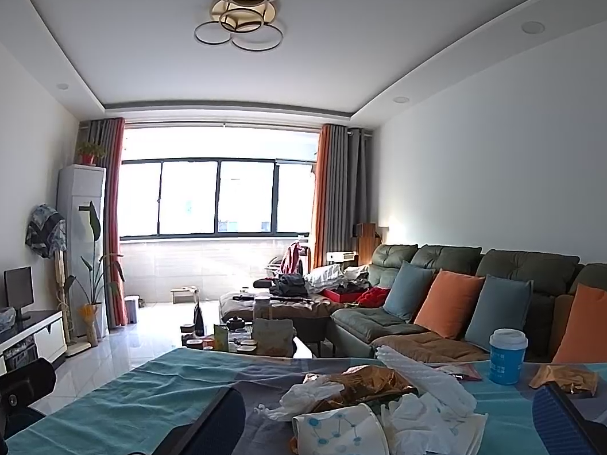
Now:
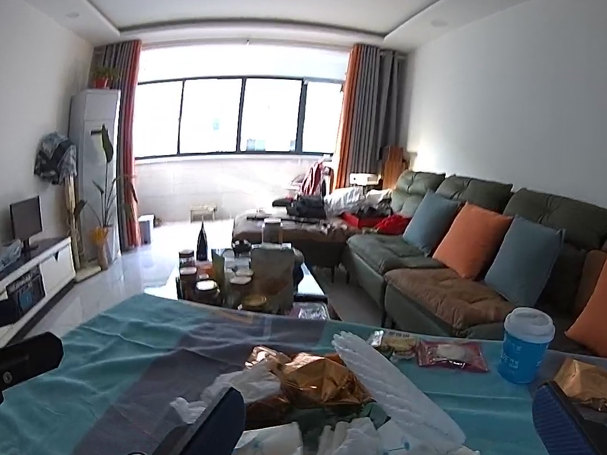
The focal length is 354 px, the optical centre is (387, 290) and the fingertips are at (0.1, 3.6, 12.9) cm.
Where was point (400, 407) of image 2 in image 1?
[434, 383]
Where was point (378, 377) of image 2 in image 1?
[414, 369]
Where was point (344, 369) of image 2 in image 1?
[387, 369]
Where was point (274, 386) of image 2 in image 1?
[339, 386]
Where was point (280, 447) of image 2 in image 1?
[357, 415]
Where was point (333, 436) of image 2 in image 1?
[390, 407]
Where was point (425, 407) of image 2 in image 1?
[448, 381]
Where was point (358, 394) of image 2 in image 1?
[398, 386]
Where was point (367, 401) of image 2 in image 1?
[406, 389]
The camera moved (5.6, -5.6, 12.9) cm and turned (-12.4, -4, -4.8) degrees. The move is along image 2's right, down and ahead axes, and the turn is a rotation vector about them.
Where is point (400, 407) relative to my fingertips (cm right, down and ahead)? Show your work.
Match in image 1: (434, 383)
Lens distortion: small
Corrected for the turn = (434, 383) rotated by (12.4, 4, 4.8) degrees = (453, 309)
Shift in y = 309 - 407 = -98 px
Pixels from centre = 309 - 290 = 19 px
Depth = (focal length * move down - pixels from centre * move ahead) / shift = (354 * (-5.6) - 19 * 12.9) / (-98) = (-1982.4 - 245.1) / (-98) = -2227.5 / (-98) = 22.7 cm
Right of the camera: about 0.9 cm
Down from the camera: about 7.8 cm
Offset = (right, down, depth) - fingertips = (0.9, 7.8, 22.7) - (0.1, 3.6, 12.9) = (0.8, 4.2, 9.8) cm
Is that point where the fingertips would close? no
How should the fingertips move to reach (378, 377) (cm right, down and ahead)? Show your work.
Match in image 1: (414, 369)
Lens distortion: small
Corrected for the turn = (414, 369) rotated by (12.4, 4, 4.8) degrees = (435, 294)
Shift in y = 294 - 377 = -83 px
Pixels from centre = 294 - 290 = 4 px
Depth = (focal length * move down - pixels from centre * move ahead) / shift = (354 * (-5.6) - 4 * 12.9) / (-83) = (-1982.4 - 51.6) / (-83) = -2034 / (-83) = 24.5 cm
Right of the camera = (x - centre x) * depth / focal length = (378 - 387) * 24.5 / 354 = -0.6 cm
Down from the camera = (y - centre y) * depth / focal length = (377 - 290) * 24.5 / 354 = 6.0 cm
Offset = (right, down, depth) - fingertips = (-0.6, 6.0, 24.5) - (0.1, 3.6, 12.9) = (-0.7, 2.4, 11.6) cm
Is that point where the fingertips would close? no
